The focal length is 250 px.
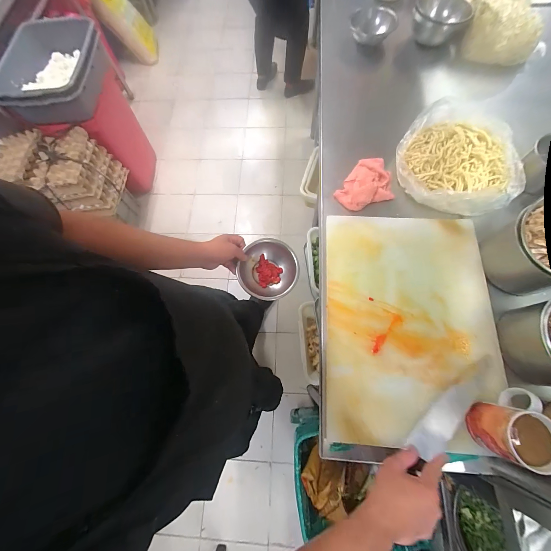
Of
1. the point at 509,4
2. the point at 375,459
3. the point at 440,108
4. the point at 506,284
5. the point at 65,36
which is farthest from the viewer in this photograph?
the point at 65,36

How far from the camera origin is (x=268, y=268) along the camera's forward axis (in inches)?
25.93

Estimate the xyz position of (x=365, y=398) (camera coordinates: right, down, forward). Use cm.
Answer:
(17.5, 23.8, 47.8)

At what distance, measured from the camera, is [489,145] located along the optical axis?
62.3 centimetres

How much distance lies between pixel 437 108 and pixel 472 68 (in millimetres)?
431

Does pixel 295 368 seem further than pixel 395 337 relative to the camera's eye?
Yes

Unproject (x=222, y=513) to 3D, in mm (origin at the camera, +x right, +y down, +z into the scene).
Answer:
(-250, 1122, 1161)

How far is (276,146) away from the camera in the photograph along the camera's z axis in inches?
74.71

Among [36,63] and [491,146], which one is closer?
[491,146]

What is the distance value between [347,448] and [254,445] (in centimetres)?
93.6

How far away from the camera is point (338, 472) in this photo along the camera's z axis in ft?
2.855

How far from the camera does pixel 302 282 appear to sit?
54.70 inches

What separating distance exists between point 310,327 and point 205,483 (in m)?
0.869

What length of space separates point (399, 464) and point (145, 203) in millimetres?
1976

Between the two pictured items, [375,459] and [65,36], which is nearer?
[375,459]

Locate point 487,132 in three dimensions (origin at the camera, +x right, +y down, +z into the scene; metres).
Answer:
(0.542, -0.365, 0.629)

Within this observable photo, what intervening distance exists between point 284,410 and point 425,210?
1.117m

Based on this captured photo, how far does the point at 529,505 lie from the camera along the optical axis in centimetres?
39.7

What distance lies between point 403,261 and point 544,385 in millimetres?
363

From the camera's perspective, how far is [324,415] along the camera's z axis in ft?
1.649

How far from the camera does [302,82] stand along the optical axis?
2032 mm

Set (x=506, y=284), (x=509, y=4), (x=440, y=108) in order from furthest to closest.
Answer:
1. (x=509, y=4)
2. (x=440, y=108)
3. (x=506, y=284)

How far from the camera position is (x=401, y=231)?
59.6cm
